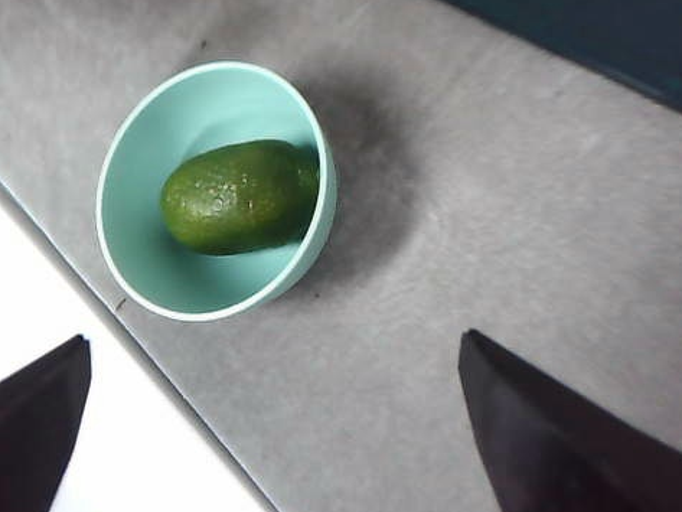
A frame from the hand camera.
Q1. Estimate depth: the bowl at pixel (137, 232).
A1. ~12.5 inches

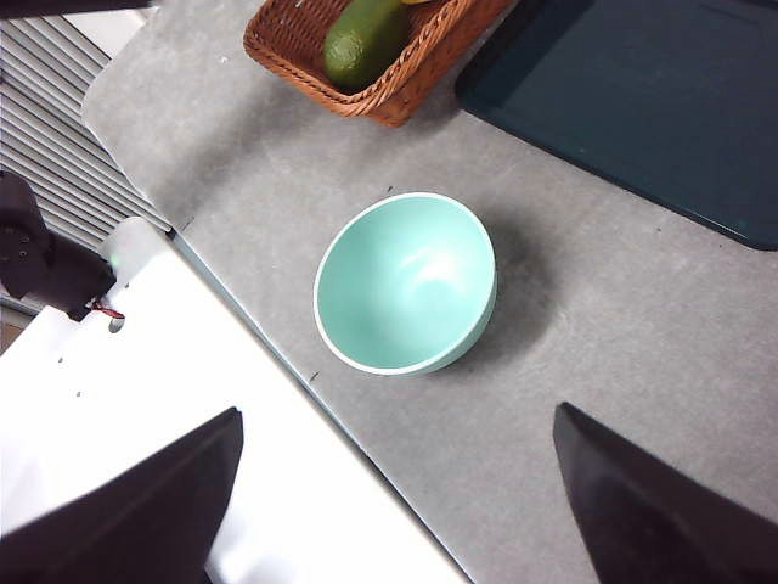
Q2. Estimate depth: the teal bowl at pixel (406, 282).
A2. ~15.4 inches

